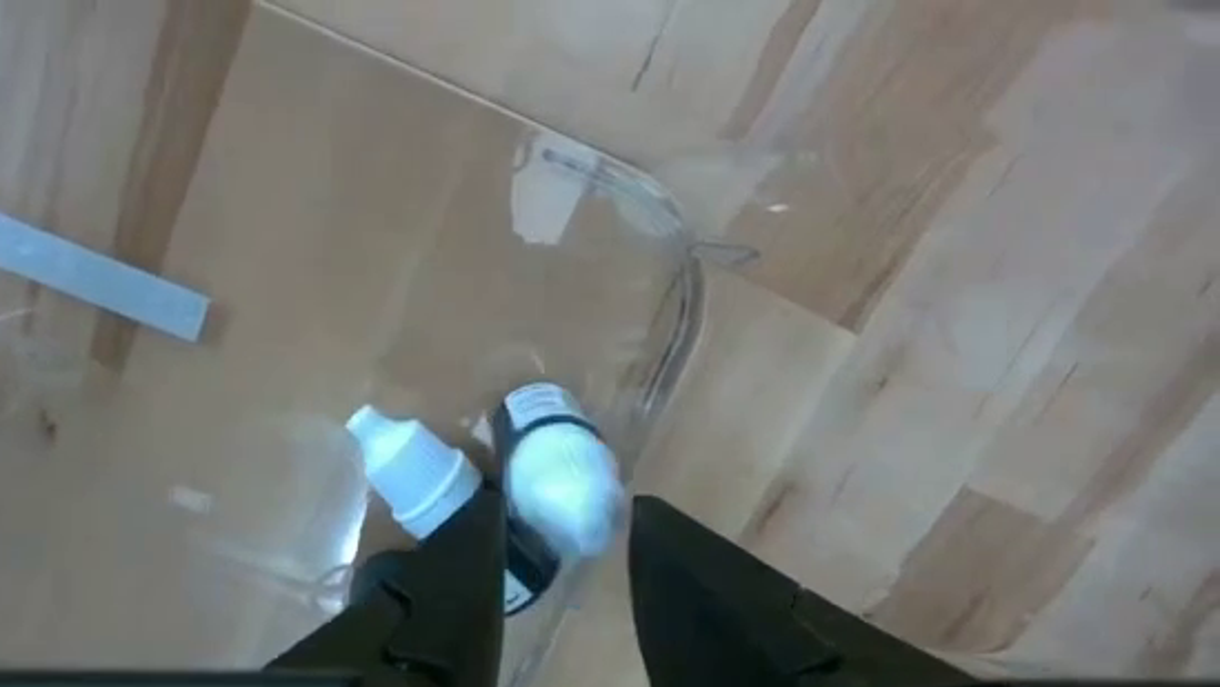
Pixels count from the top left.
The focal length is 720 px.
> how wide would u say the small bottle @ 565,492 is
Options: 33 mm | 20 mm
20 mm
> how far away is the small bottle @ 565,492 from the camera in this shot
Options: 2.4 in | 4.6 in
4.6 in
